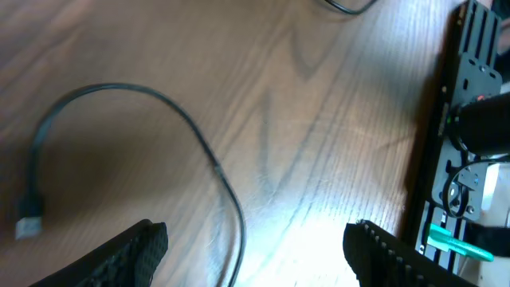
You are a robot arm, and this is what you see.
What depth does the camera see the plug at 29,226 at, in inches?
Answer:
It's roughly 7.6 inches from the lens.
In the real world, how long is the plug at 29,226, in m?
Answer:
It comes to about 0.033 metres.
